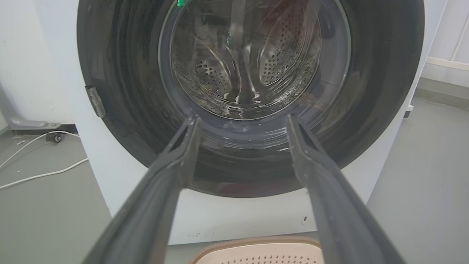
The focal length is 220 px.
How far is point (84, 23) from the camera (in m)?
0.267
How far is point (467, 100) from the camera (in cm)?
133.4
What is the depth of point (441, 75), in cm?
153.6
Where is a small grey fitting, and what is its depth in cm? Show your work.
Location: (95, 101)
Edges: (89, 85), (103, 118)
Apparent size = √((103 - 89)² + (118 - 85)²) = 36 px
Actual size ≈ 5.0 cm
Distance = focal length × actual size / apparent size = 220 × 5.0 / 36 = 30.6 cm
